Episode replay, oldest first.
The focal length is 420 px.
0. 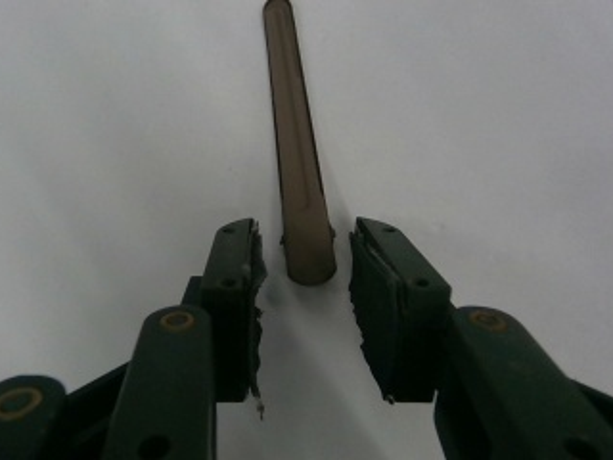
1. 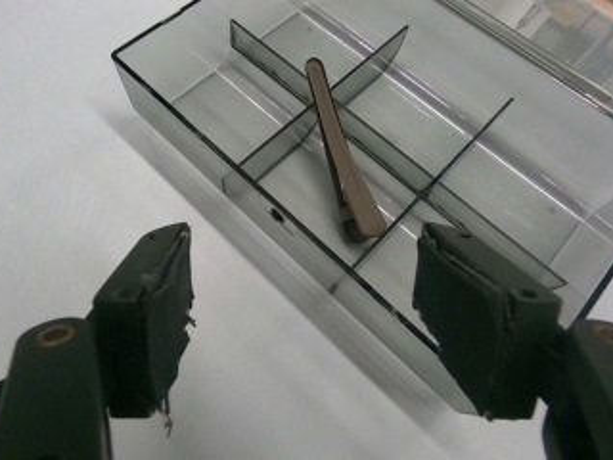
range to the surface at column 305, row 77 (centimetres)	18.7
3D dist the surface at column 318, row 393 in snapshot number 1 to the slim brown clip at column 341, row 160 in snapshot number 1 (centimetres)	9.3
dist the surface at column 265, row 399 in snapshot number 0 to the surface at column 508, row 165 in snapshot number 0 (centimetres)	9.4
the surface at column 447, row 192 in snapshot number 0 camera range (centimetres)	11.8
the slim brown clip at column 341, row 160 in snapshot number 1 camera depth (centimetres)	17.5
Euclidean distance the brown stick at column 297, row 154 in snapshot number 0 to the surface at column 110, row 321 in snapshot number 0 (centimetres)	7.4
